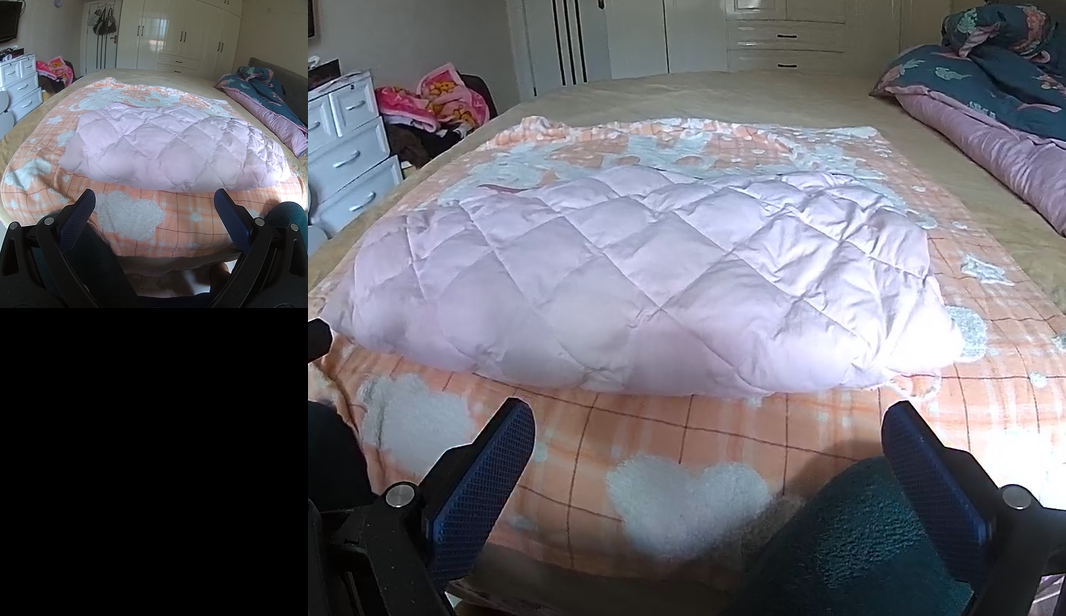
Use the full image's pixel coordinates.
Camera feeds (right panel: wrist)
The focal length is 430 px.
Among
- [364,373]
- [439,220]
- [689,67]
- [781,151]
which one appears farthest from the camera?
[689,67]

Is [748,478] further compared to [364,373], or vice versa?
[364,373]

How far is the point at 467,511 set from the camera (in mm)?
74

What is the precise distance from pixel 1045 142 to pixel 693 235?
0.789 m

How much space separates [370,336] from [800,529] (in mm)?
388

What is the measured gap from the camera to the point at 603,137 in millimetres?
924

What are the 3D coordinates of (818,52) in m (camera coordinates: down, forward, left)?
(-1.702, 2.426, -0.864)

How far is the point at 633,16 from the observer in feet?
7.822

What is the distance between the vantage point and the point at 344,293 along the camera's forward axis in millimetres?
337

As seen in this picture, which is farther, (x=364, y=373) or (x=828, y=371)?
(x=364, y=373)

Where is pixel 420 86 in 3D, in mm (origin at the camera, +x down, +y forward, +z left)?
(-1276, 1948, 1611)

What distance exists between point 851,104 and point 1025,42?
67.5cm

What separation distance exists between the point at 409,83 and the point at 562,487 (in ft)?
8.727

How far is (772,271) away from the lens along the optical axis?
32.3 cm

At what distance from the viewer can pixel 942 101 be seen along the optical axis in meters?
0.885

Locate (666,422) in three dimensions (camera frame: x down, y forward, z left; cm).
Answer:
(8.8, 32.3, 1.6)

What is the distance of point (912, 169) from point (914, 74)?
1.980 ft

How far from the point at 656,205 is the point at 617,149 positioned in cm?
53.1

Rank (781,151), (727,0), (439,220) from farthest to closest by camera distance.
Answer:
(727,0)
(781,151)
(439,220)

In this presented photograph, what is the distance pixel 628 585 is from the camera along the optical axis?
30.4 centimetres

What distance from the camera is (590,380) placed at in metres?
0.307

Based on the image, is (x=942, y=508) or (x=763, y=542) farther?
(x=763, y=542)

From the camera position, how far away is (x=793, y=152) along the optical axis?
772mm
